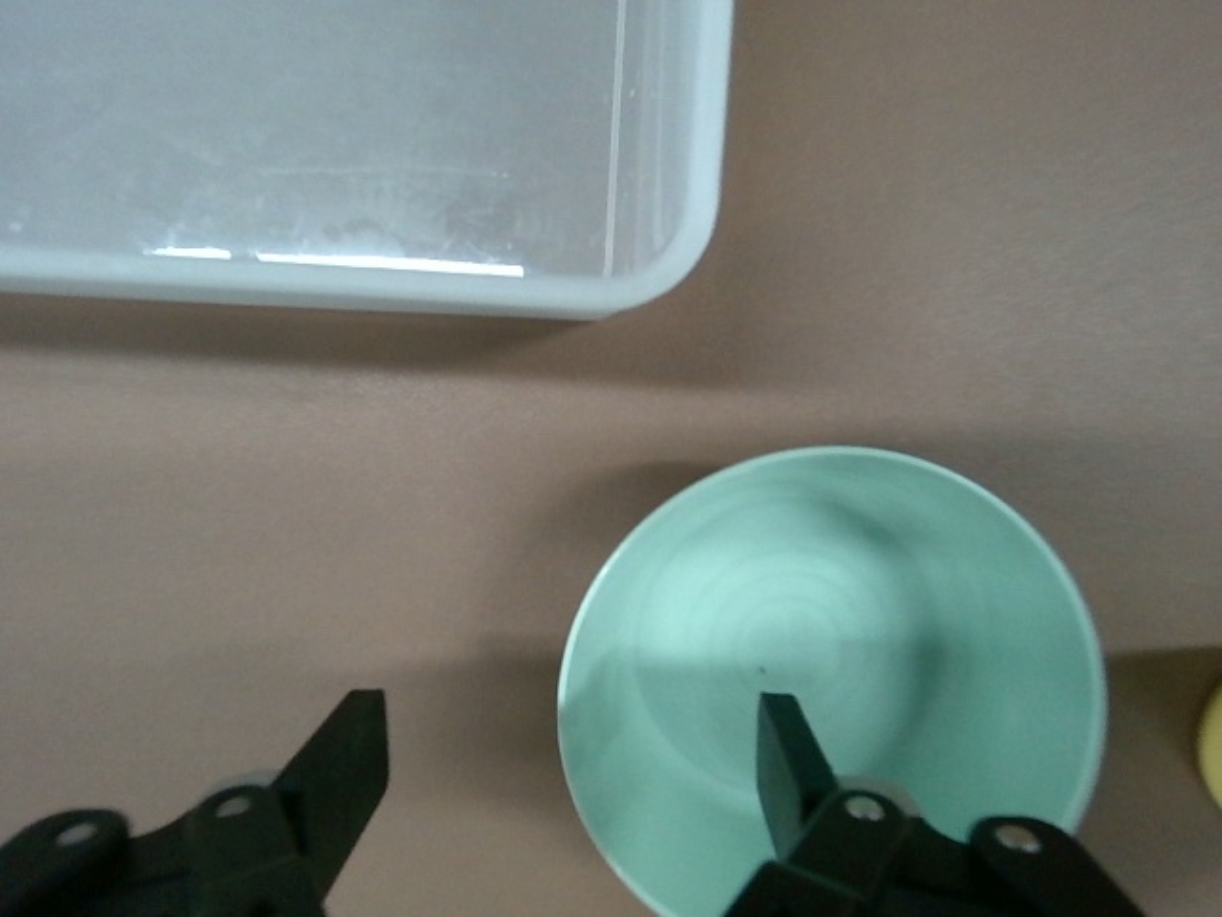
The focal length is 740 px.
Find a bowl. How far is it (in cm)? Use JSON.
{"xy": [860, 612], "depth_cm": 20.1}
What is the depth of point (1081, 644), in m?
0.16
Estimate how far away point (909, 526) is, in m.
0.19
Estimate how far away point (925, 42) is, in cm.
18.9
